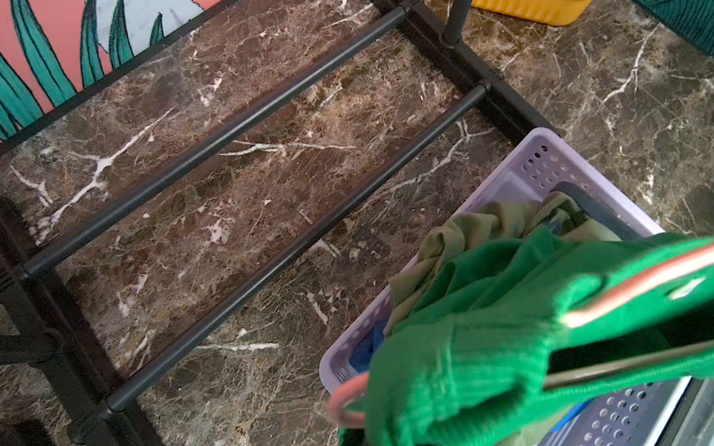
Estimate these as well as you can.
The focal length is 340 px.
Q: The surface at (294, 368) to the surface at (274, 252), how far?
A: 122 mm
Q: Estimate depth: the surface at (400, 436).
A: Somewhere near 73 mm.
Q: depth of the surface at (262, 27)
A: Around 504 mm.
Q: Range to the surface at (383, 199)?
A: Approximately 428 mm.
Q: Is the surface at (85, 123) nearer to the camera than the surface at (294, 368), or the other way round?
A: The surface at (294, 368), I think.
